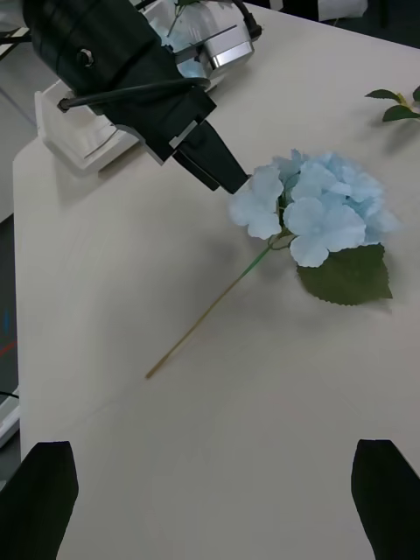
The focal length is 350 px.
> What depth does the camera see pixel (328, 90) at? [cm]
51.0 cm
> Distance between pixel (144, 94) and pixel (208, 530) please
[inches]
14.2 in
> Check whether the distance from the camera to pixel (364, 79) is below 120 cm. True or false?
True
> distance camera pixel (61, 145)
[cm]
65.8 cm
